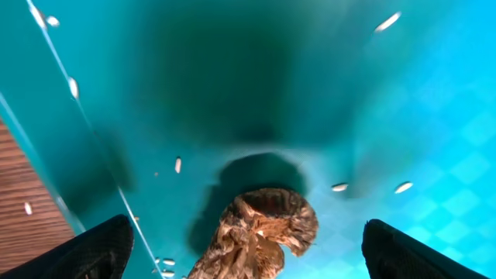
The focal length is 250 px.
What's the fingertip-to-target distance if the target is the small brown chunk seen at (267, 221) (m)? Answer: roughly 0.009 m
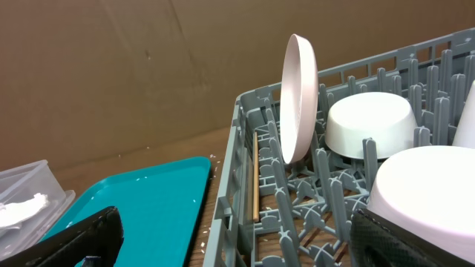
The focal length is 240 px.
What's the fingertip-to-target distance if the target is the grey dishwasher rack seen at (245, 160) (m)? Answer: roughly 0.272 m
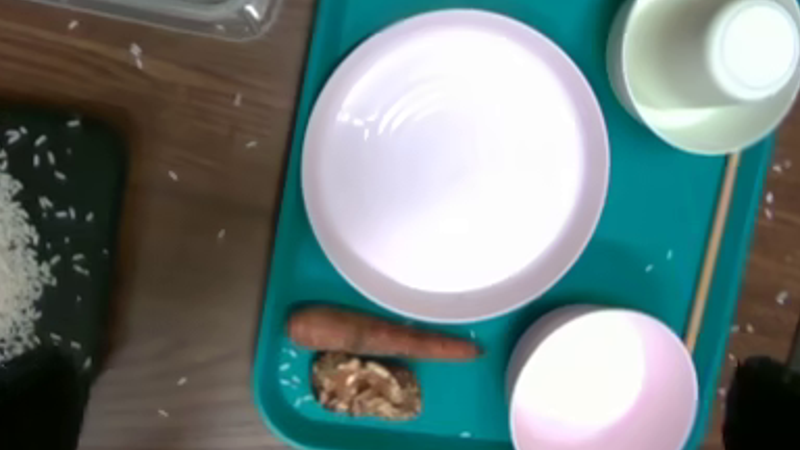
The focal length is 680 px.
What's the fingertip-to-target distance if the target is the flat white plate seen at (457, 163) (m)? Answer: roughly 0.326 m
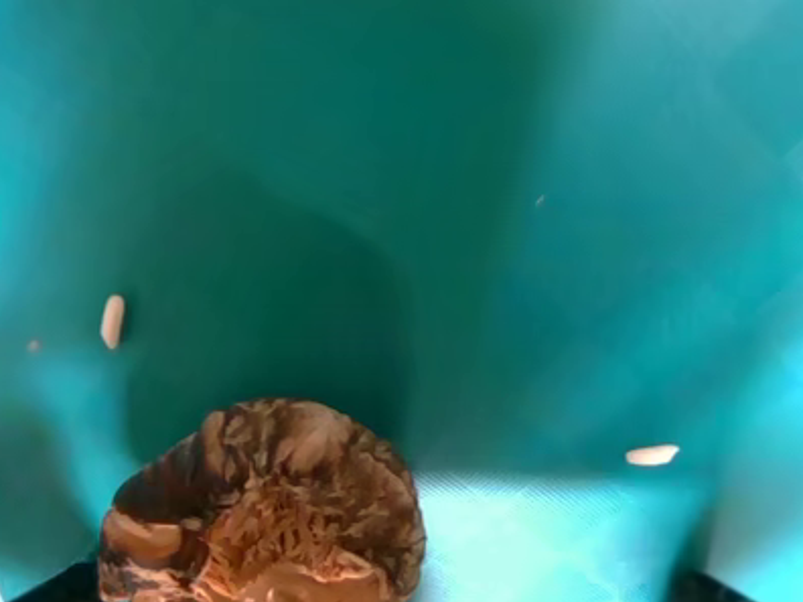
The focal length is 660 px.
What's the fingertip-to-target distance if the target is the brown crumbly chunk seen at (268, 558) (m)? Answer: roughly 0.028 m
